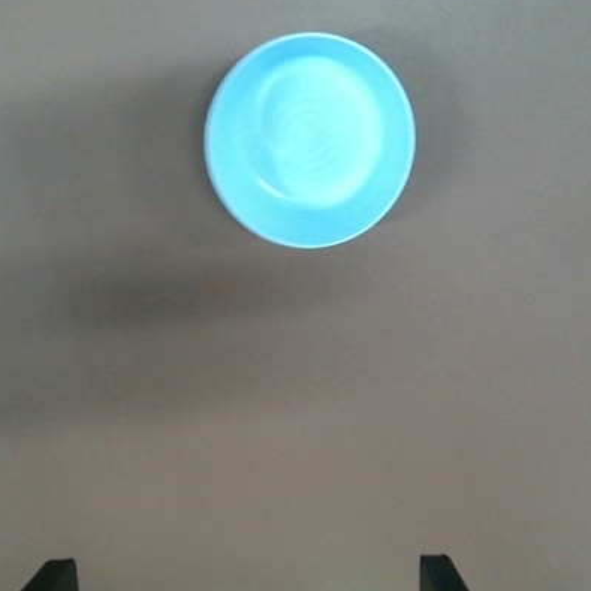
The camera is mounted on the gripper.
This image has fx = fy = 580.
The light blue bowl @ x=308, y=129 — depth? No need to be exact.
370 millimeters
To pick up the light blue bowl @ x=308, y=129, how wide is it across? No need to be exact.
126 millimeters
